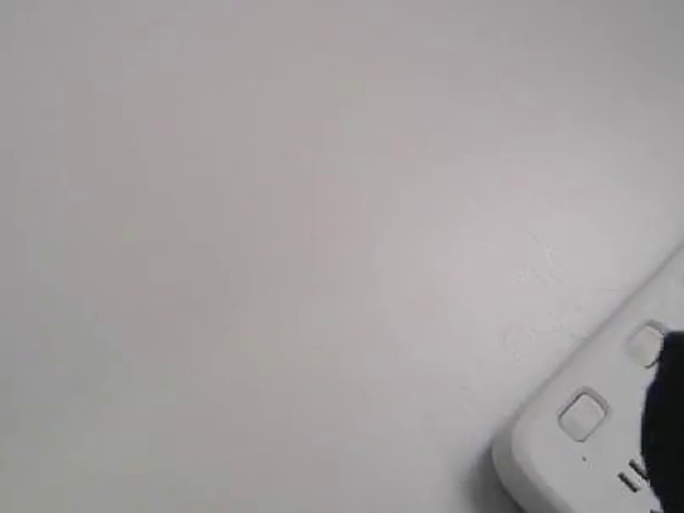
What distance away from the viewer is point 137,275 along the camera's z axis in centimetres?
35.1

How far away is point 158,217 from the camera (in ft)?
1.20

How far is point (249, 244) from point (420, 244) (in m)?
0.08

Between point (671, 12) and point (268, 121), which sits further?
point (671, 12)

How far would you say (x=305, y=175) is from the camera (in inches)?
15.32

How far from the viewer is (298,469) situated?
0.32 metres

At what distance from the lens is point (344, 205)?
38.4 cm

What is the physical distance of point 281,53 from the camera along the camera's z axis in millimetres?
424

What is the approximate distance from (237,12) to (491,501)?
270 mm

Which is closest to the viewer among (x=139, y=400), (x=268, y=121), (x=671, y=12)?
(x=139, y=400)

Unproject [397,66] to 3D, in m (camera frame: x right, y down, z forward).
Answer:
(0.029, -0.099, 0.432)

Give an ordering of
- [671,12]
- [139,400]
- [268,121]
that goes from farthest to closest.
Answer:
1. [671,12]
2. [268,121]
3. [139,400]

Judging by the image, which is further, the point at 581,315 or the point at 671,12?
the point at 671,12

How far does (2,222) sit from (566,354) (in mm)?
248

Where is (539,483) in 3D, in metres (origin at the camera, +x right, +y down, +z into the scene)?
(0.069, 0.079, 0.303)

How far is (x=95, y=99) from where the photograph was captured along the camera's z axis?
0.39 m

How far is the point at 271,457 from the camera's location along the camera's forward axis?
32.4cm

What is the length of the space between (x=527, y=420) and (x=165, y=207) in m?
0.18

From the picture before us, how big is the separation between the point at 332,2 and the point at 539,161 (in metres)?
0.14

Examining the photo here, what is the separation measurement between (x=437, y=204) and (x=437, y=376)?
8.6 centimetres

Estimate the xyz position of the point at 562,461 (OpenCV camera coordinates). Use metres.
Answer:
(0.079, 0.073, 0.309)

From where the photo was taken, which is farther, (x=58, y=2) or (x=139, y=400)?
(x=58, y=2)

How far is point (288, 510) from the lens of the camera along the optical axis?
0.32m
